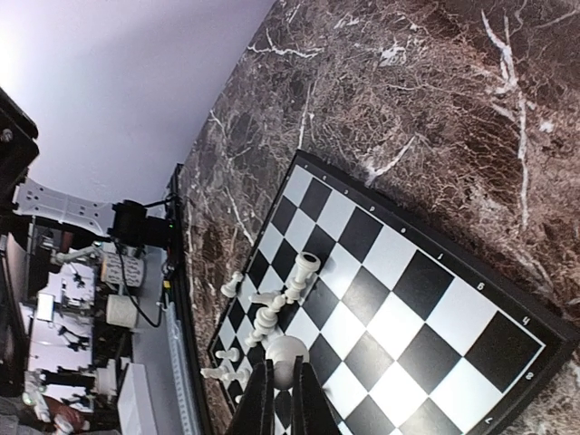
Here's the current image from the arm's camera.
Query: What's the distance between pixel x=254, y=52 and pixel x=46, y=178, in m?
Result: ~0.622 m.
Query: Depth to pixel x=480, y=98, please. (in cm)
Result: ~17.0 cm.
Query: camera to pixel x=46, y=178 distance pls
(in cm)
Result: ~65.8 cm.
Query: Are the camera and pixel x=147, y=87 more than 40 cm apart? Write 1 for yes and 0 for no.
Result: 1
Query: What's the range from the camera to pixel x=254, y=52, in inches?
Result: ~20.4 in.
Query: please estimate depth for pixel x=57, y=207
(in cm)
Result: ~44.6 cm.
